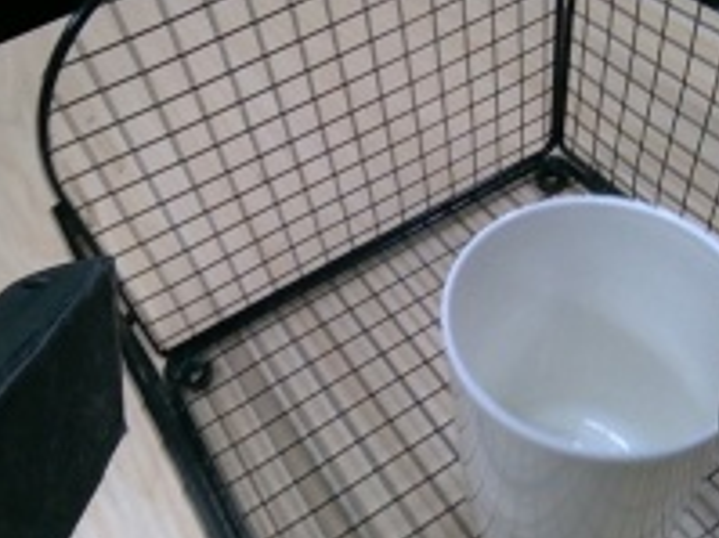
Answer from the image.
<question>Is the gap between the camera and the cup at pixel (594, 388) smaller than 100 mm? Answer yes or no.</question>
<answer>No</answer>
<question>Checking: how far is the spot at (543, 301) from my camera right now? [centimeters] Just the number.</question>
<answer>23.2</answer>
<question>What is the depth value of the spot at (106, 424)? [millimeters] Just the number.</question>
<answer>91</answer>
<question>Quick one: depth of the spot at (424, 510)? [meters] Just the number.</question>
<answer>0.270</answer>
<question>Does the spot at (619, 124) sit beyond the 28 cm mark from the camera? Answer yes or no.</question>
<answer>Yes</answer>
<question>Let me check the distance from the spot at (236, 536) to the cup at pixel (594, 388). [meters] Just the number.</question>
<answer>0.130</answer>
